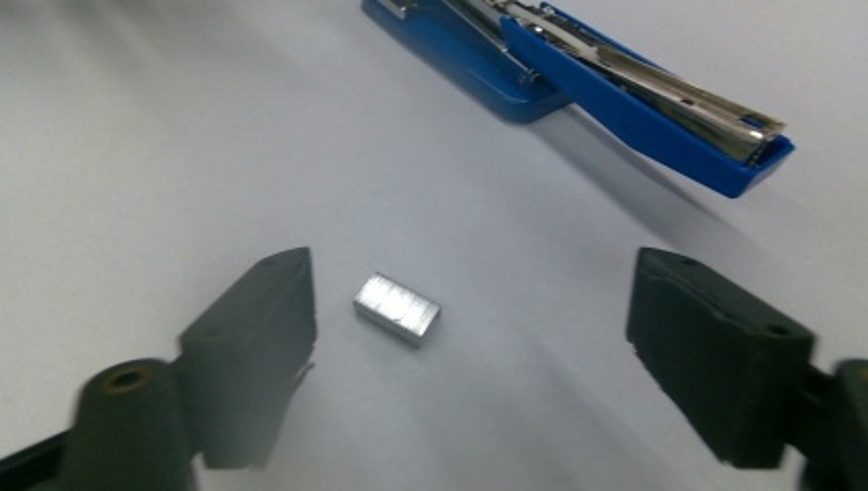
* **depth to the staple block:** 14 centimetres
